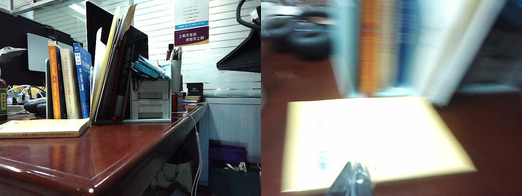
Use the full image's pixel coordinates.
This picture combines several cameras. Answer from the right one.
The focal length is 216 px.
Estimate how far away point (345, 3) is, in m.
0.28
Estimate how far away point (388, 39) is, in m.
0.32
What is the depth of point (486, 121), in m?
0.32
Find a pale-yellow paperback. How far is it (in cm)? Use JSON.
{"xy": [369, 144], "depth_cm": 25.5}
